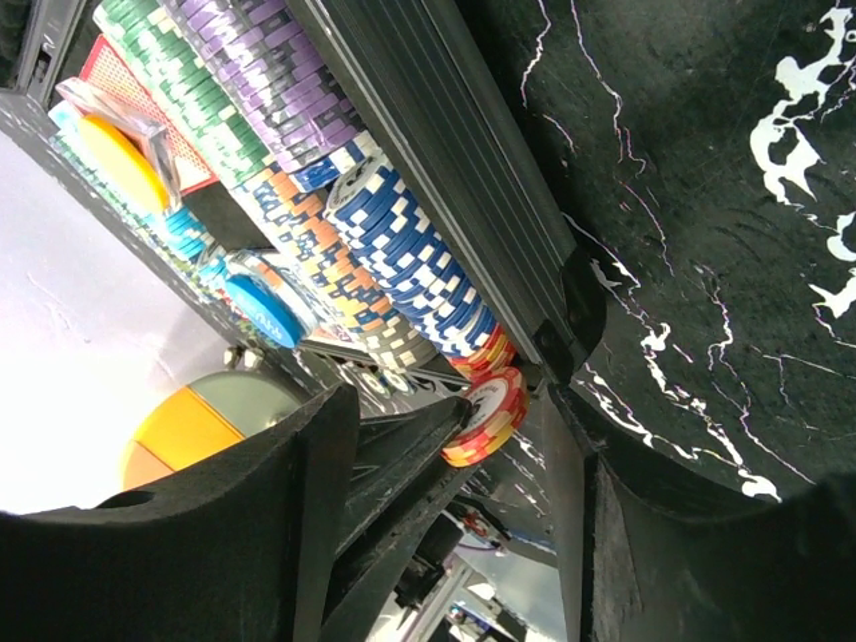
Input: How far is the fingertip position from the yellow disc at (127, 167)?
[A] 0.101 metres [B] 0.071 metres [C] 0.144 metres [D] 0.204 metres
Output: D
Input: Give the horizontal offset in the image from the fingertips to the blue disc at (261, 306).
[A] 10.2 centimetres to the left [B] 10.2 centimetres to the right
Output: A
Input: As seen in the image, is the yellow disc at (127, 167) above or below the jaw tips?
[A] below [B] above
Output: B
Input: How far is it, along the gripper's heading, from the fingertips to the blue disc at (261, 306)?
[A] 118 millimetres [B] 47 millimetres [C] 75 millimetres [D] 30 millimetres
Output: A
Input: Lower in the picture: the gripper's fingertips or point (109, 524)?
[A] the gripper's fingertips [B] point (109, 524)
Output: B
